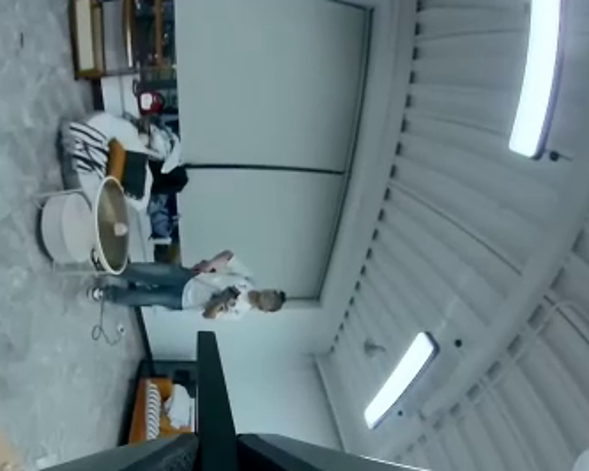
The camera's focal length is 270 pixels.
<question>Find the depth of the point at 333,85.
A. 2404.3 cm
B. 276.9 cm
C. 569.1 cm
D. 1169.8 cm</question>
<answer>B. 276.9 cm</answer>
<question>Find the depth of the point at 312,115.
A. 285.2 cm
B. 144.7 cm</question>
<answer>A. 285.2 cm</answer>
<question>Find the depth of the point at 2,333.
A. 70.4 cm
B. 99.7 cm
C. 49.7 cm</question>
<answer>A. 70.4 cm</answer>
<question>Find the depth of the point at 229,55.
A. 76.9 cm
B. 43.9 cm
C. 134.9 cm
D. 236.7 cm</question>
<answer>D. 236.7 cm</answer>
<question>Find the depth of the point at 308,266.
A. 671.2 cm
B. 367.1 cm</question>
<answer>B. 367.1 cm</answer>
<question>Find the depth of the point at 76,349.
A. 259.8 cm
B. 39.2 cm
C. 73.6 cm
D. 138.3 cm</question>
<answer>D. 138.3 cm</answer>
